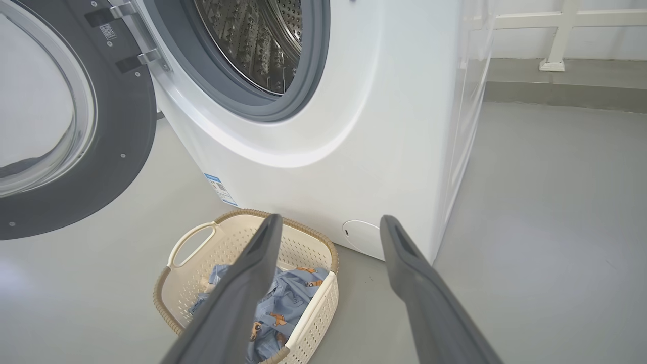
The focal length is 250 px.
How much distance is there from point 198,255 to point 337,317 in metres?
0.291

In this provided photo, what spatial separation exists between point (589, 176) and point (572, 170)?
35 millimetres

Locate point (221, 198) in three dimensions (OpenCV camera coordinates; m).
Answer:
(-0.295, -0.009, 0.724)

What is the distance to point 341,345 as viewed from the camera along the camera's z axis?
420 mm

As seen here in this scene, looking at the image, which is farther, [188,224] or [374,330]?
[188,224]

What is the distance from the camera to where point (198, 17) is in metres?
0.436

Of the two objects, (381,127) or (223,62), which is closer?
(381,127)

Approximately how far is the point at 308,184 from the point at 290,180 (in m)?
0.042

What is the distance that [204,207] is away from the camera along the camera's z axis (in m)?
0.791

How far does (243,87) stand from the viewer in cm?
46.5

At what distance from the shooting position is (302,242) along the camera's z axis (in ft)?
1.538

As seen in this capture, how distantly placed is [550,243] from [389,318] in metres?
0.345

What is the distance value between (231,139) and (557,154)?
0.803m

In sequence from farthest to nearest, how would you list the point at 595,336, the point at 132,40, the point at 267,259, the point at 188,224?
the point at 188,224
the point at 132,40
the point at 595,336
the point at 267,259

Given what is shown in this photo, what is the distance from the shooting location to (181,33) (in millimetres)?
414

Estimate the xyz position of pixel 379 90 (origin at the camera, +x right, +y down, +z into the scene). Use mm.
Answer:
(59, -117, 258)

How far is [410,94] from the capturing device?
24.5 centimetres

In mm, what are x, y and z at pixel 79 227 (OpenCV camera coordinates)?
(-876, 90, 866)

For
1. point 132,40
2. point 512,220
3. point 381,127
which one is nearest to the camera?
point 381,127

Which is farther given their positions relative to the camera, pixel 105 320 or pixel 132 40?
pixel 105 320

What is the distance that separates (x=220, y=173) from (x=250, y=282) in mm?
583

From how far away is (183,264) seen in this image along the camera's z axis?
462 mm

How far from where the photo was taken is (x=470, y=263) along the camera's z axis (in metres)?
0.474
